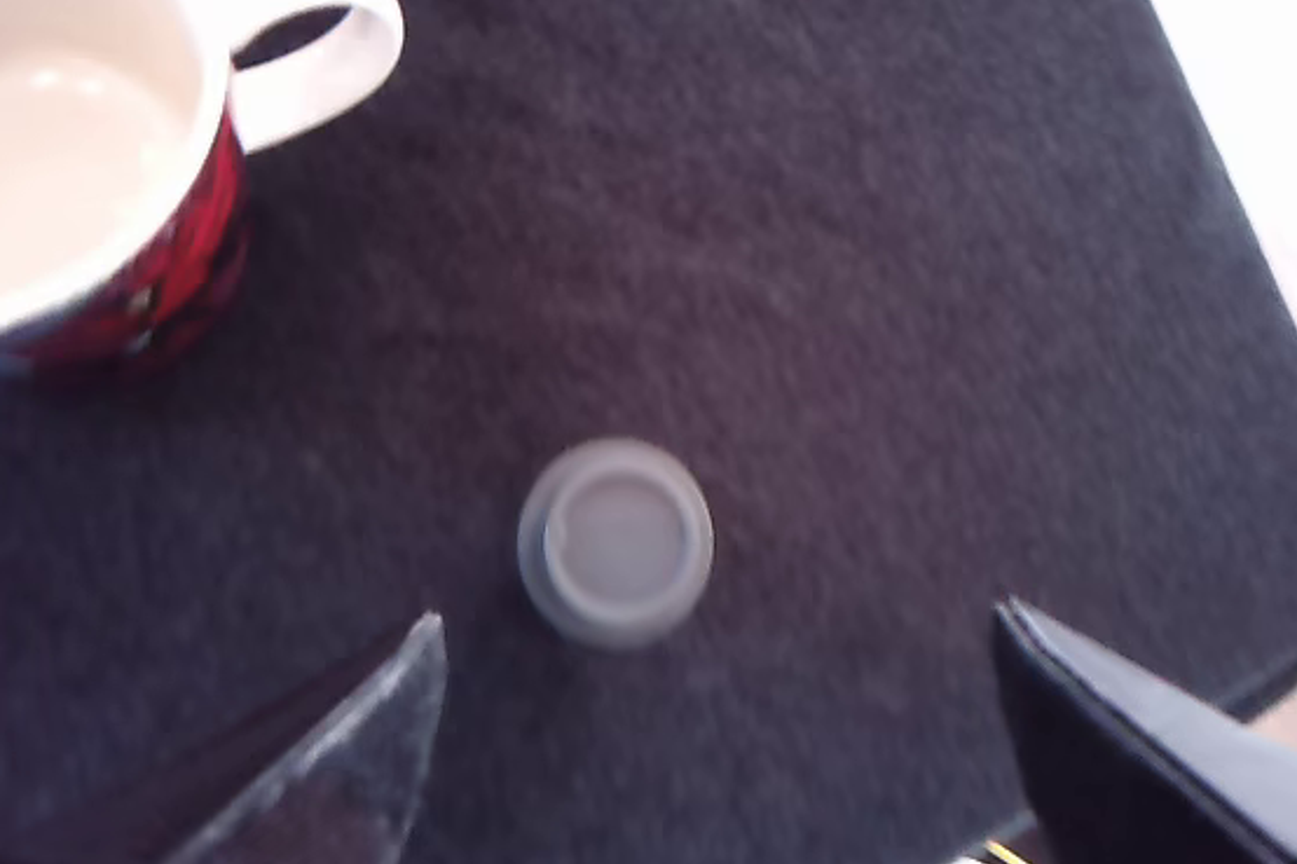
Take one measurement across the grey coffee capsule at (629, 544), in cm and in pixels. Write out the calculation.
True size ≈ 3.7 cm
Endpoints: (516, 544), (712, 544)
Size in the image = 712 - 516 = 196 px
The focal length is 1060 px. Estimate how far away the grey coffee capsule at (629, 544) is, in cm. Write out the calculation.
Depth = focal length × true size / size in the image = 1060 × 3.7 / 196 = 20.0 cm
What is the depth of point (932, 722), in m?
0.246
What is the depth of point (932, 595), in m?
0.251
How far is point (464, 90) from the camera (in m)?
0.240
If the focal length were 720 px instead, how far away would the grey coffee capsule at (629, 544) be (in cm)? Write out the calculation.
Depth = focal length × true size / size in the image = 720 × 3.7 / 196 = 13.6 cm
